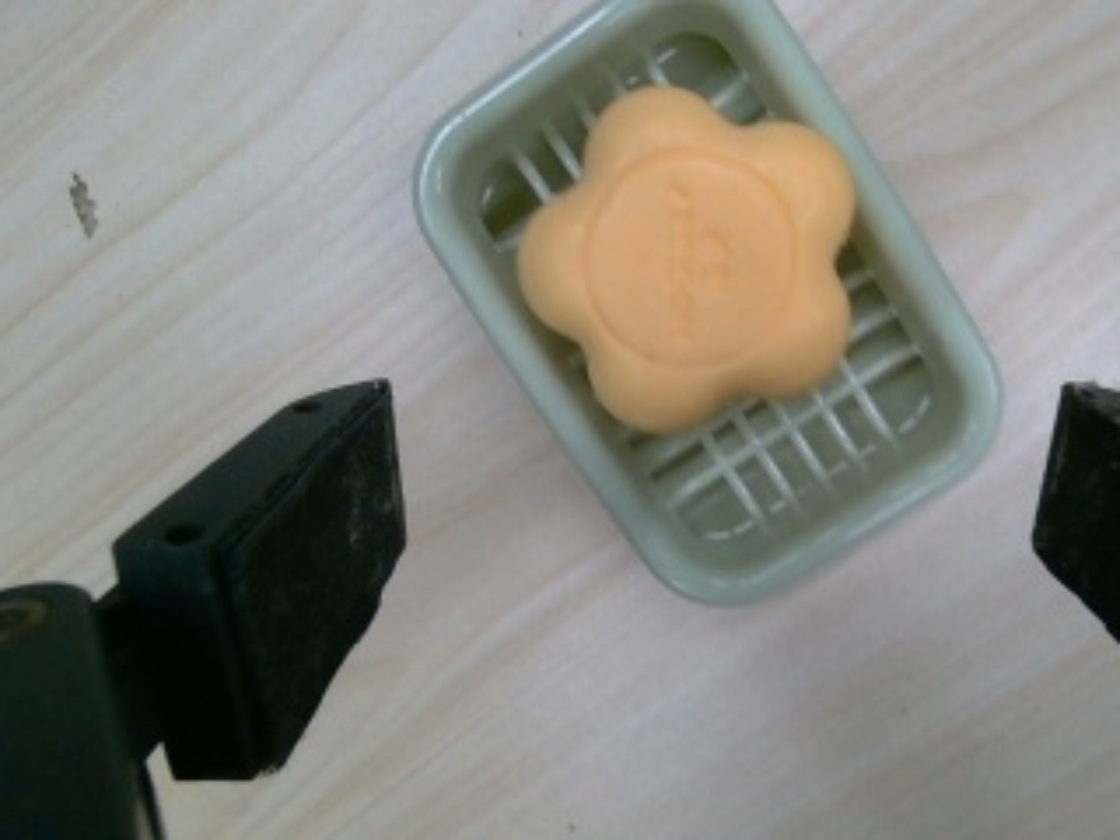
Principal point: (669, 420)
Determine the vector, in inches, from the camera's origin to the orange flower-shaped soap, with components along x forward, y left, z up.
5.3, -0.1, 1.1
